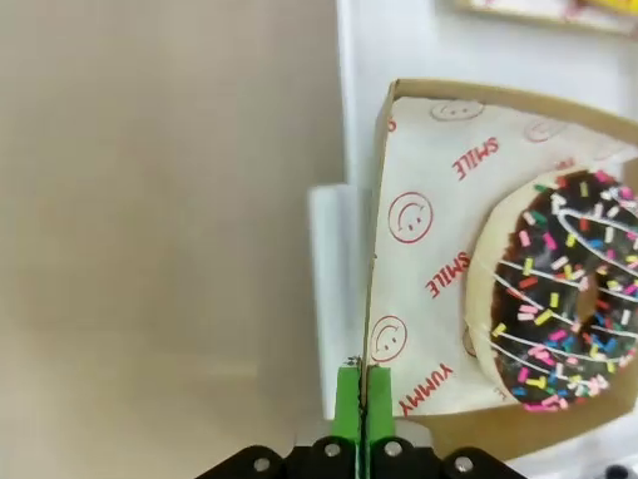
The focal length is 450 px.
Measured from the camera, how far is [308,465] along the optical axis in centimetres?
9.2

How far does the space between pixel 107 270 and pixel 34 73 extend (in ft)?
0.356

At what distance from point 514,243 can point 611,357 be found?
7.2cm

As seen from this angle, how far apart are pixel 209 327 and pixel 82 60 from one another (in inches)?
5.73

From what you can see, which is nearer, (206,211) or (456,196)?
(456,196)

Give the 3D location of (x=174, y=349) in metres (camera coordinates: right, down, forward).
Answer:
(-0.073, 0.055, 0.218)

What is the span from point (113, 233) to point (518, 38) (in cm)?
20.7

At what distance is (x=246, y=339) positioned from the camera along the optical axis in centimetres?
21.7

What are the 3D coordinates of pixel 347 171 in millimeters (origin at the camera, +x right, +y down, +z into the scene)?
(12, -28, 185)

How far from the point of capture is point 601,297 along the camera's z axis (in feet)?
0.508

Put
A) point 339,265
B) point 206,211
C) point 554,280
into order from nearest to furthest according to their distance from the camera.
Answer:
point 554,280 → point 339,265 → point 206,211

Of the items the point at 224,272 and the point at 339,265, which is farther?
the point at 224,272

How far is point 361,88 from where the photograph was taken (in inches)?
6.97

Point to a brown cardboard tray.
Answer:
[371, 270]

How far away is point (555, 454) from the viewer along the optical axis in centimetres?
21.3

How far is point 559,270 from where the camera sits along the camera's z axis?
0.151 meters

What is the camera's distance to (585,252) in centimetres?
15.0

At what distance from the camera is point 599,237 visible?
14.9cm
